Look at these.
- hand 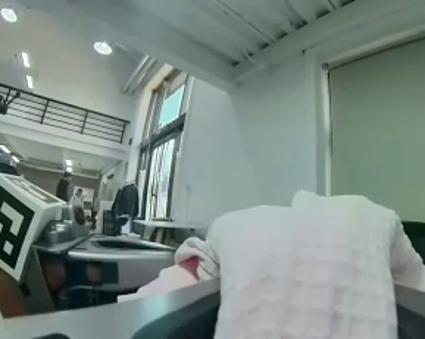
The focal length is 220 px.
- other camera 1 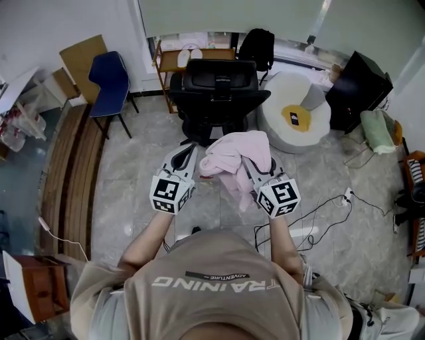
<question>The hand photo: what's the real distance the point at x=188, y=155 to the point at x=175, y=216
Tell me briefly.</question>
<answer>Approximately 0.94 m.</answer>
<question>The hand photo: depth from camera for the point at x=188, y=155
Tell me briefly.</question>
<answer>3.41 m, roughly.</answer>
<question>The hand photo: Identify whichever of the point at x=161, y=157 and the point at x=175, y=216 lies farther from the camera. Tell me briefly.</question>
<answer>The point at x=161, y=157 sits farther back.</answer>
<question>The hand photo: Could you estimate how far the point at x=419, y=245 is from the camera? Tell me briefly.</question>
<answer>It's about 0.30 m away.</answer>
